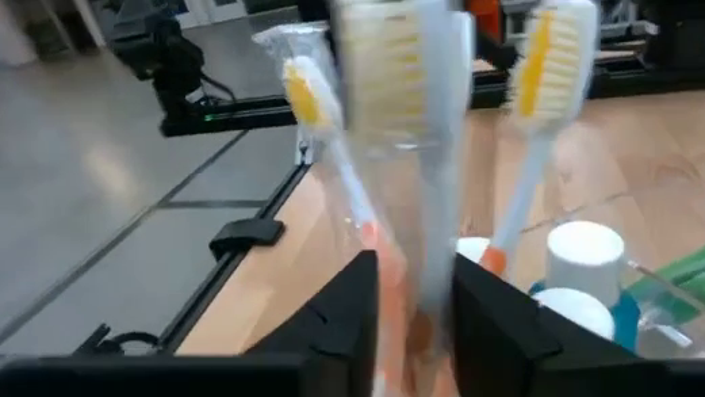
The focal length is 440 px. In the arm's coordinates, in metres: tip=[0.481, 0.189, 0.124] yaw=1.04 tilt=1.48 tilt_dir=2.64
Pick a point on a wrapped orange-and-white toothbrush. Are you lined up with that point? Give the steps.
Wrapped orange-and-white toothbrush: at (414, 231)
Going straight down, the gripper lands at: (406, 265)
Offset right in the picture ≈ 0.004 m
Offset up in the picture ≈ -0.008 m, after correcting for the viewing angle (in raw pixels, the point is above the landing spot)
Picture right, in the arm's axes = (cos(yaw), sin(yaw)) = (cos(1.04), sin(1.04)) = (0.506, 0.862)
Picture up, in the arm's axes = (-sin(yaw), cos(yaw)) = (-0.862, 0.506)
Move = offset right × picture right + offset up × picture up = 0.004 × (0.506, 0.862) + (-0.008) × (-0.862, 0.506) = (0.009, -0.001) m
Goal = tip + move = (0.481, 0.189) + (0.009, -0.001) = (0.490, 0.188) m
Distance to move = √(0.009² + (-0.001)²) = 0.009 m
Lined up (within 0.02 m)? 0.009 < 0.02, so yes
